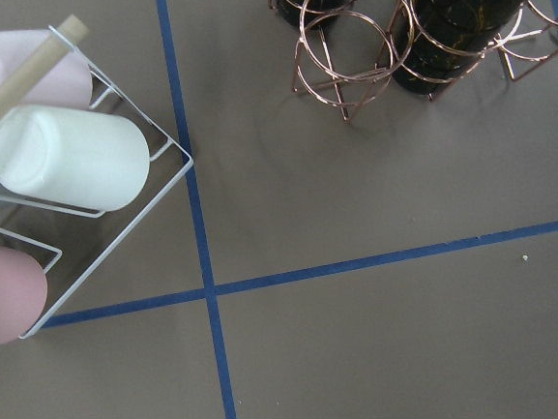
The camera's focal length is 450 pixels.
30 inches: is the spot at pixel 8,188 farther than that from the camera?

no

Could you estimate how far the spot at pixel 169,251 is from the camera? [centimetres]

approx. 43.8 centimetres

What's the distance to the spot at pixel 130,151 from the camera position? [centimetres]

approx. 32.9 centimetres

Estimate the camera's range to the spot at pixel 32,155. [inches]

approx. 11.0 inches

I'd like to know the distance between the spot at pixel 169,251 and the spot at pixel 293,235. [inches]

approx. 4.8 inches

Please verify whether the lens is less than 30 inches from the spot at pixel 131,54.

yes

